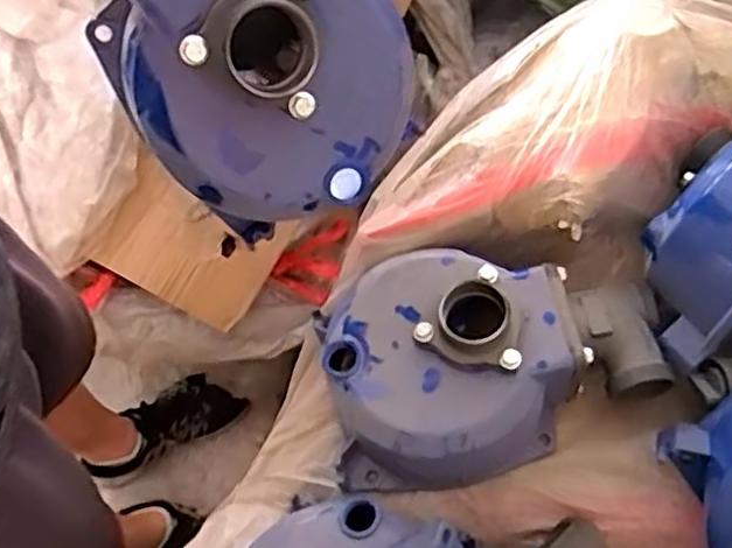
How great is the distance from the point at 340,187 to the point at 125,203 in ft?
2.09

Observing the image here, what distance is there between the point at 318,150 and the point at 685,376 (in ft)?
1.22

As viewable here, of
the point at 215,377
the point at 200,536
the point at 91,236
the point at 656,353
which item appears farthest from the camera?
the point at 215,377

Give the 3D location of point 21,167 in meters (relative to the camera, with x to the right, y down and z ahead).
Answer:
(-0.469, -0.146, 1.077)

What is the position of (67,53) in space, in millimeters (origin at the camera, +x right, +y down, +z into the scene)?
(-432, -320, 1137)

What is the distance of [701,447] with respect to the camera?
59.7 cm

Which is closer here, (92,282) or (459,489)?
(459,489)

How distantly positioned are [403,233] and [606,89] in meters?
0.22

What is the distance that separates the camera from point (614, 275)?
0.74 meters

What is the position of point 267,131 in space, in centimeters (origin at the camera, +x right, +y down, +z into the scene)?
(-6.5, -9.6, 51.6)

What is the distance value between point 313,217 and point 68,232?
35.2 cm

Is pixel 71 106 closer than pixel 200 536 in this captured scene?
No

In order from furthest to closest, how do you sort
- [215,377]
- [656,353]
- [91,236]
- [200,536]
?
[215,377]
[91,236]
[200,536]
[656,353]

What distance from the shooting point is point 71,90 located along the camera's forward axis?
1.12 m

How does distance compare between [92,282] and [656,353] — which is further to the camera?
[92,282]

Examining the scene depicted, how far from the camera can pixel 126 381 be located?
4.392 feet

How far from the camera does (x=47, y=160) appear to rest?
108.4 centimetres

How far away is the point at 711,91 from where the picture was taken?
0.69m

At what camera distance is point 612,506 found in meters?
0.66

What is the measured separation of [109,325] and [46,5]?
47.6cm

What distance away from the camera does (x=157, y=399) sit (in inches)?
51.13

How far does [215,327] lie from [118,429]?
235mm

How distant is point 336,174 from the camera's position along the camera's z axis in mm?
550
